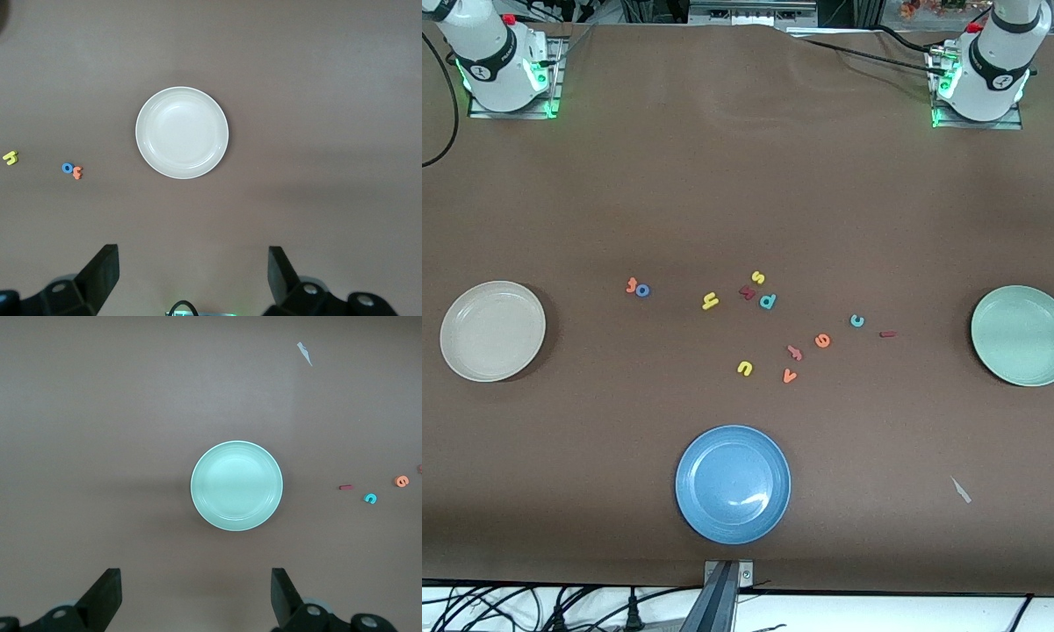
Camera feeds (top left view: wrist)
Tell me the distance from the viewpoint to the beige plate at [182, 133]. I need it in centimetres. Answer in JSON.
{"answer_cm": 56.4}
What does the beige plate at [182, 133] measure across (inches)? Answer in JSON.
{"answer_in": 7.9}
